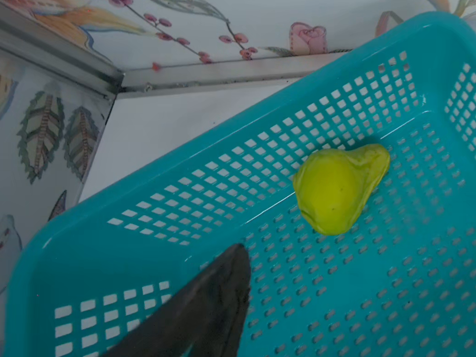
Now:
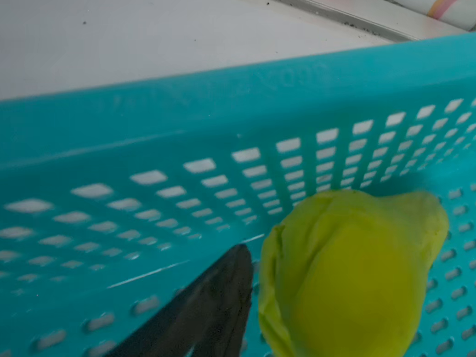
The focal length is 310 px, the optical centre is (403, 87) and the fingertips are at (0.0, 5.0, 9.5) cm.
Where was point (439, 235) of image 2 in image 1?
[380, 159]
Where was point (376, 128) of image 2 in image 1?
[307, 113]
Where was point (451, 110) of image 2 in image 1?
[338, 96]
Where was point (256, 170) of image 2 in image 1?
[259, 150]
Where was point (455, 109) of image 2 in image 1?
[339, 95]
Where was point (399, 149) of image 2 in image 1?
[335, 122]
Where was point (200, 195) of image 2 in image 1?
[246, 166]
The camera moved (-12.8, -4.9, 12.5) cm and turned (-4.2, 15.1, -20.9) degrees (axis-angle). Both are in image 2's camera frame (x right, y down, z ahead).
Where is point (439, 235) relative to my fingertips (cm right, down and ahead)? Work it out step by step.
In image 1: (380, 159)
Lens distortion: small
With the camera's turn undone = (380, 159) rotated by (4.2, -15.1, 20.9) degrees = (275, 111)
Parallax in x = 275 - 439 = -164 px
Pixels from centre = 275 - 403 = -128 px
Depth = (focal length · move right - pixels from centre · move ahead) / parallax = (310 · (-12.8) - (-128) · 12.5) / (-164) = (-3968 - (-1600)) / (-164) = -2368 / (-164) = 14.4 cm
Right of the camera ≈ 1.7 cm
Down from the camera ≈ 6.5 cm
From the fingertips = (right, down, depth) - fingertips = (1.7, 6.5, 14.4) - (0.0, 5.0, 9.5) = (1.7, 1.5, 4.9) cm
Between the fingers? no
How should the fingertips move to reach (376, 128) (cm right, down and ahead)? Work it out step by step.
In image 1: (307, 113)
Lens distortion: small
With the camera's turn undone = (307, 113) rotated by (4.2, -15.1, 20.9) degrees = (210, 36)
Parallax in x = 210 - 376 = -166 px
Pixels from centre = 210 - 403 = -193 px
Depth = (focal length · move right - pixels from centre · move ahead) / parallax = (310 · (-12.8) - (-193) · 12.5) / (-166) = (-3968 - (-2412.5)) / (-166) = -1555.5 / (-166) = 9.4 cm
Right of the camera = (x - centre x) · depth / focal length = (376 - 403) · 9.4 / 310 = -0.8 cm
Down from the camera = (y - centre y) · depth / focal length = (128 - 87) · 9.4 / 310 = 1.2 cm
From the fingertips = (right, down, depth) - fingertips = (-0.8, 1.2, 9.4) - (0.0, 5.0, 9.5) = (-0.8, -3.8, -0.1) cm
Between the fingers? no
